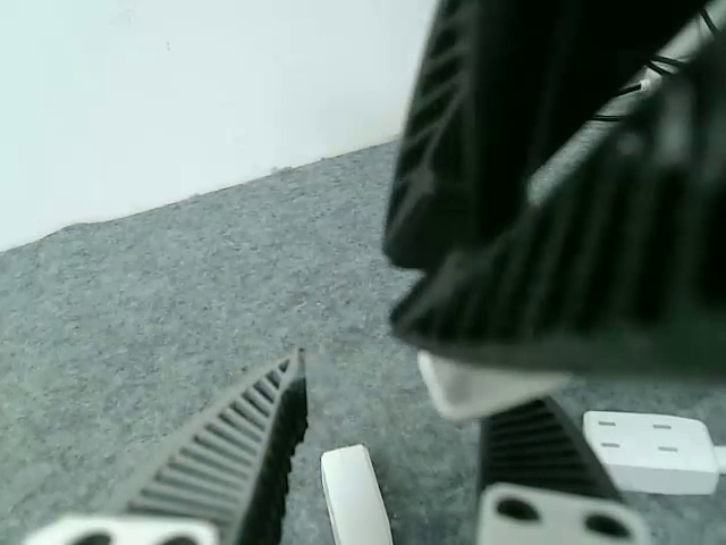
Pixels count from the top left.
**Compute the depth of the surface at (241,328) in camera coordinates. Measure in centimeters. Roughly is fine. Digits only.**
33

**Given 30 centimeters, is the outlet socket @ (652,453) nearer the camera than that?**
Yep

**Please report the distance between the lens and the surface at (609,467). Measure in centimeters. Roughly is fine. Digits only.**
22

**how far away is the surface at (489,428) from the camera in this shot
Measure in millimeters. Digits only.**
100

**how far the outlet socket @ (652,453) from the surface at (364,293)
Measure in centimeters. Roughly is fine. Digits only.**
18

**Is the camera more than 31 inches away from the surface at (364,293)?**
Nope

